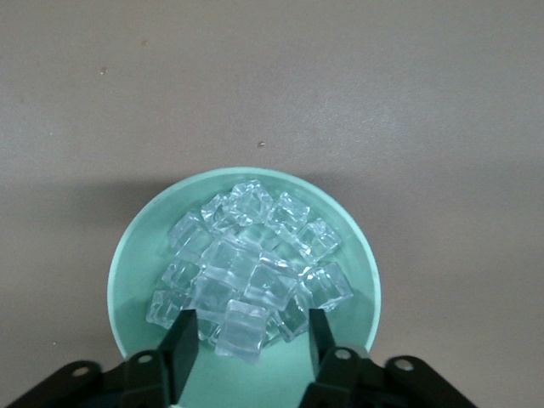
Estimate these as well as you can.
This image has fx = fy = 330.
0.01 m of clearance, enough for the ice near (242, 333)?
=> nope
